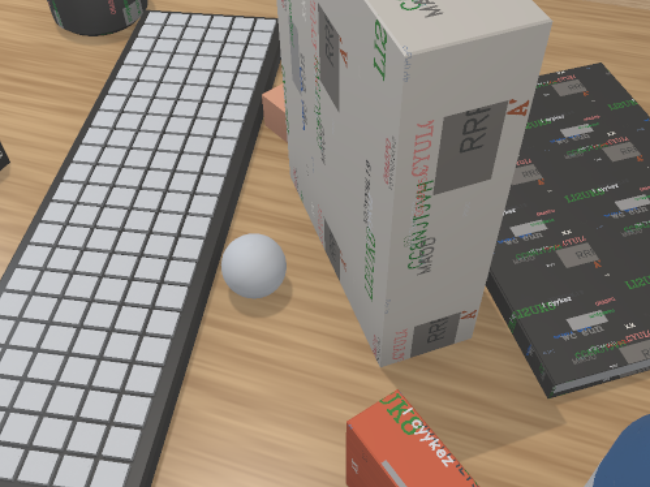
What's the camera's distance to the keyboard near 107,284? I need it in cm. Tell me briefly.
The depth is 44.0 cm.
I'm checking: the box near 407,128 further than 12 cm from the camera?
yes
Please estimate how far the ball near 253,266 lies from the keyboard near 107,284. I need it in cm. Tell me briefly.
Roughly 9.3 cm.
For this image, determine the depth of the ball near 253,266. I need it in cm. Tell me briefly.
About 42.3 cm from the camera.
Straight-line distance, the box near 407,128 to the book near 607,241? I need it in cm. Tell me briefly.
23.0 cm
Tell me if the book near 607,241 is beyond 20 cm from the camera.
yes
